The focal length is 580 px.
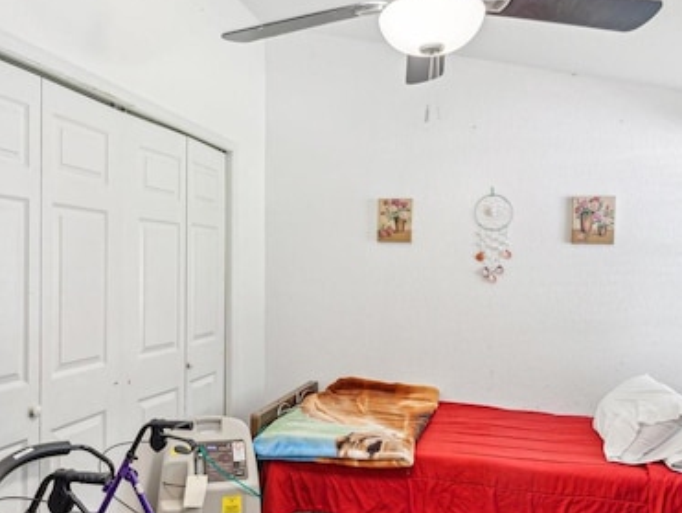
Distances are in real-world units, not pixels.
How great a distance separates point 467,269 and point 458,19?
2.22 meters

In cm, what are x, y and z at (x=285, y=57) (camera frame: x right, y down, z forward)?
(-37, -133, 388)

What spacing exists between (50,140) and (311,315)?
2137mm

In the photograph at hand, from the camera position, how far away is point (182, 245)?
2915 mm

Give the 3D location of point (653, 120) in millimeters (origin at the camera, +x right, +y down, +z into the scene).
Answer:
(1801, -784, 3415)

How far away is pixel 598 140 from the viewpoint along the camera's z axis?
3.49 metres

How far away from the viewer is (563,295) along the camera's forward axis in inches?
138

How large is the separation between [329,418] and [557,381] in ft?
4.69

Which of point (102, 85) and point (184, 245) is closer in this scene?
point (102, 85)

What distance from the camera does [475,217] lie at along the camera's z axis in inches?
143

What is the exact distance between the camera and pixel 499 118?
11.9 ft

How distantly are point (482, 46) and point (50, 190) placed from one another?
249 centimetres

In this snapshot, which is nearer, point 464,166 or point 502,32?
point 502,32

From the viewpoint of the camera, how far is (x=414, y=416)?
10.2 feet

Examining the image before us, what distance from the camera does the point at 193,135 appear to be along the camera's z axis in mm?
3004

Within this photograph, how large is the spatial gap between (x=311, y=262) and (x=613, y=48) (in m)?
2.09

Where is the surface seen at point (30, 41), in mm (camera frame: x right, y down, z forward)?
(-1032, -712, 1891)

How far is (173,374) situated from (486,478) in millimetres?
1544

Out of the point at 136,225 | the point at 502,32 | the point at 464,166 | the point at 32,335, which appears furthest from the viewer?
the point at 464,166

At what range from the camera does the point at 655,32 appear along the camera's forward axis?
2.64 meters

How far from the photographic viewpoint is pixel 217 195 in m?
3.31

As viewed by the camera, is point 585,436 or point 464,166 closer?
point 585,436

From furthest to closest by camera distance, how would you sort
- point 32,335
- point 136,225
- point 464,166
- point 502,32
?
point 464,166
point 502,32
point 136,225
point 32,335
